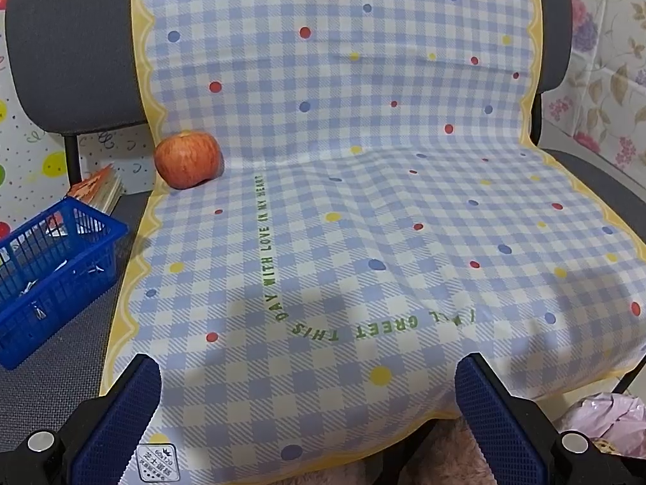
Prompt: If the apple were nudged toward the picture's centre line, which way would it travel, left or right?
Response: right

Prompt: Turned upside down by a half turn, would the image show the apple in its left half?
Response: no

